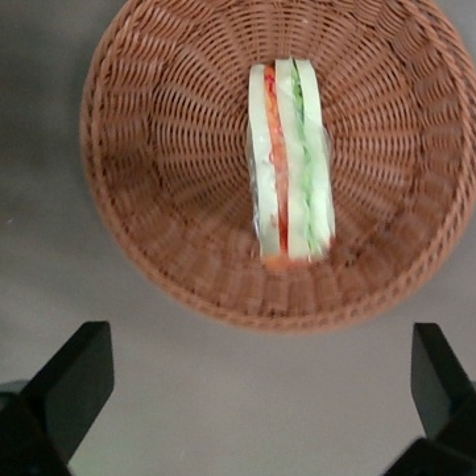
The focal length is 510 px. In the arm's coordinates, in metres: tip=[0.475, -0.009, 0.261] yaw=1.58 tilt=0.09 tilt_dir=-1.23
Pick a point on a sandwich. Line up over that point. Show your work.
Sandwich: pixel (289, 164)
Going straight down, the gripper lands at: (304, 199)
Gap right in the picture ≈ -0.011 m
Gap up in the picture ≈ 0.020 m
Picture right, in the arm's axes = (cos(yaw), sin(yaw)) = (cos(1.58), sin(1.58)) = (-0.009, 1.000)
Picture up, in the arm's axes = (-sin(yaw), cos(yaw)) = (-1.000, -0.009)
Move = gap right × picture right + gap up × picture up = -0.011 × (-0.009, 1.000) + 0.020 × (-1.000, -0.009) = (-0.020, -0.011) m
Target = tip + move = (0.475, -0.009) + (-0.020, -0.011) = (0.455, -0.020) m
Distance to move = √((-0.020)² + (-0.011)²) = 0.023 m
Already lined up (within 0.02 m)? 0.023 ≥ 0.02, so no
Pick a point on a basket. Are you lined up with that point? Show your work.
Basket: pixel (164, 133)
Going straight down, the gripper lands at: (304, 199)
Gap right in the picture ≈ -0.122 m
Gap up in the picture ≈ 0.029 m
Picture right, in the arm's axes = (cos(yaw), sin(yaw)) = (cos(1.58), sin(1.58)) = (-0.009, 1.000)
Picture up, in the arm's axes = (-sin(yaw), cos(yaw)) = (-1.000, -0.009)
Move = gap right × picture right + gap up × picture up = -0.122 × (-0.009, 1.000) + 0.029 × (-1.000, -0.009) = (-0.028, -0.122) m
Target = tip + move = (0.475, -0.009) + (-0.028, -0.122) = (0.447, -0.131) m
Distance to move = √((-0.028)² + (-0.122)²) = 0.125 m
Lined up (within 0.02 m)? 0.125 ≥ 0.02, so no
